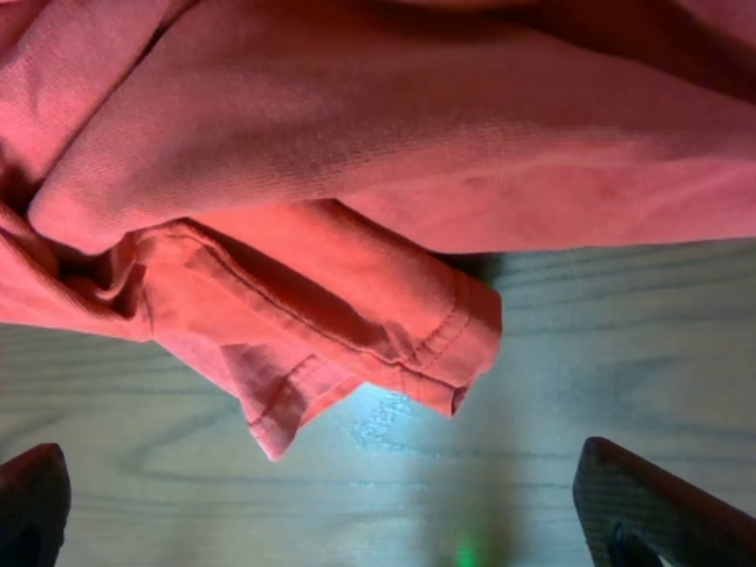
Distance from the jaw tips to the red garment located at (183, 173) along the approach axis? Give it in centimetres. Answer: 6.1 cm
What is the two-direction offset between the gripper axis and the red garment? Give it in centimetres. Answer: left by 3.4 cm and up by 4.3 cm
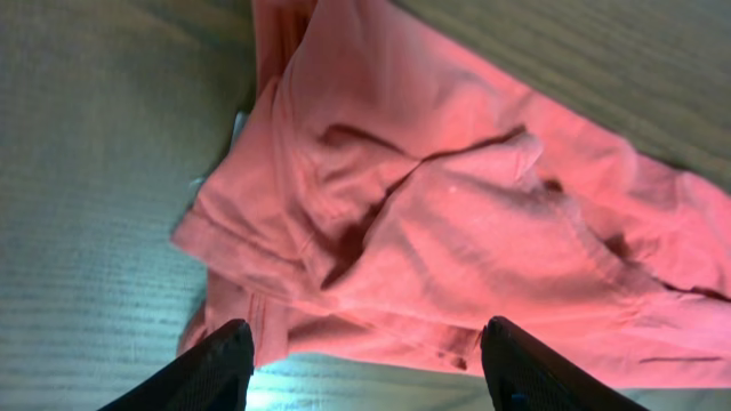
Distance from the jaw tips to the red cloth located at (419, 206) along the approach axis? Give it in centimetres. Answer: 10.7 cm
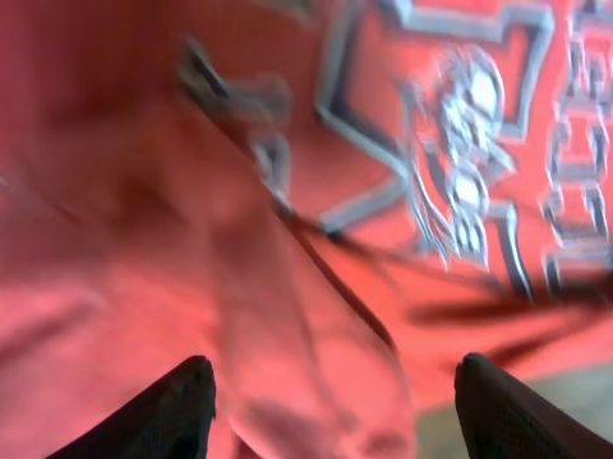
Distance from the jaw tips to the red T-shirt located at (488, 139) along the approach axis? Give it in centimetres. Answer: 12.8 cm
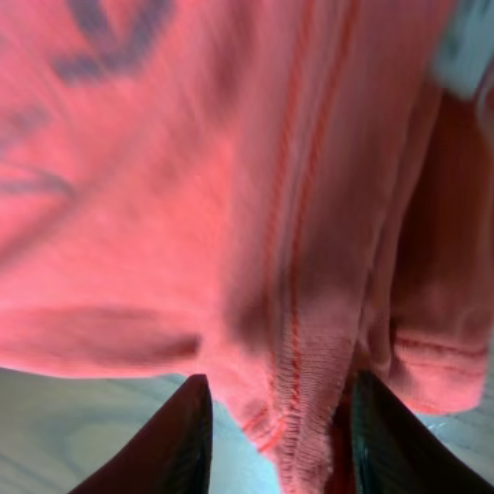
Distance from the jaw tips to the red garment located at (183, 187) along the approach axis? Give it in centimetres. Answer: 6.5 cm
